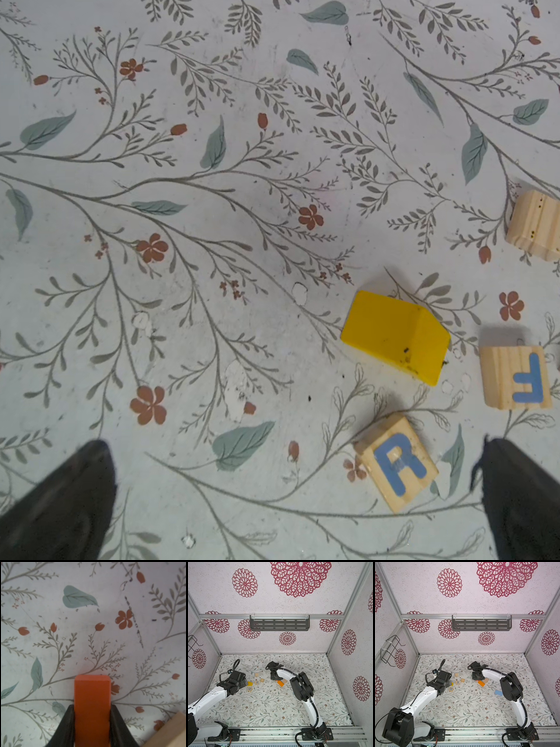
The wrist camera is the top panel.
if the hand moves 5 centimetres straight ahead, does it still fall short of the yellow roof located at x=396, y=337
Yes

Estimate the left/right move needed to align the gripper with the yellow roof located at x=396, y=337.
From here, 4.9 centimetres right.

